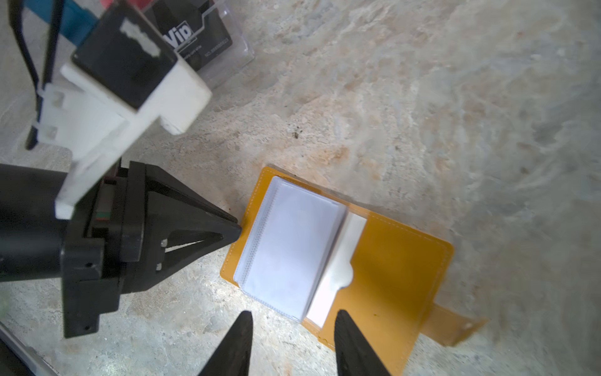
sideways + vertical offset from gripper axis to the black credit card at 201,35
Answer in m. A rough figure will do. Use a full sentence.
Move the gripper 0.08 m to the left and 0.13 m up.

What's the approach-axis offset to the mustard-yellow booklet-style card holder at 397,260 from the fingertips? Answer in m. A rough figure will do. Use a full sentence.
The mustard-yellow booklet-style card holder at 397,260 lies ahead of the gripper tips, along the gripper axis, by 0.06 m.

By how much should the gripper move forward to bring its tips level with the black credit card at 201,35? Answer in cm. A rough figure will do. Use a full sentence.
Only counting the approach direction, the black credit card at 201,35 is forward of the fingertip plane by 19 cm.

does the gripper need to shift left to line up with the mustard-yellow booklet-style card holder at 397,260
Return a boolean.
false

